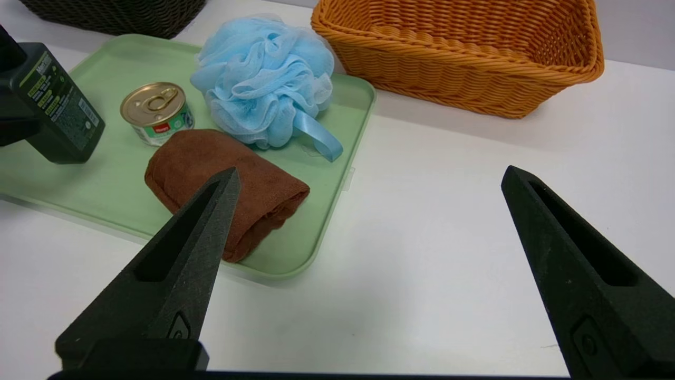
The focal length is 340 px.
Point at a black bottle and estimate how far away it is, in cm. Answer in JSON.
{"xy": [50, 116], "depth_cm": 30.5}
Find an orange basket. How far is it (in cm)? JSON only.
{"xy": [481, 56], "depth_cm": 32.2}
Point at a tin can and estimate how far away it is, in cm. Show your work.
Position in the image: (153, 108)
Endpoints: (132, 126), (185, 97)
Apparent span = √((185 - 132)² + (126 - 97)²) = 60 px
Actual span ≈ 5.9 cm
Depth = focal length × actual span / apparent span = 340 × 5.9 / 60 = 33.4 cm
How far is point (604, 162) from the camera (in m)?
0.359
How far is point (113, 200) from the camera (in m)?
0.328
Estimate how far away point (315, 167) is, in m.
0.350
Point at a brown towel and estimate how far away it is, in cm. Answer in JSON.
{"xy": [200, 152], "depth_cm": 28.7}
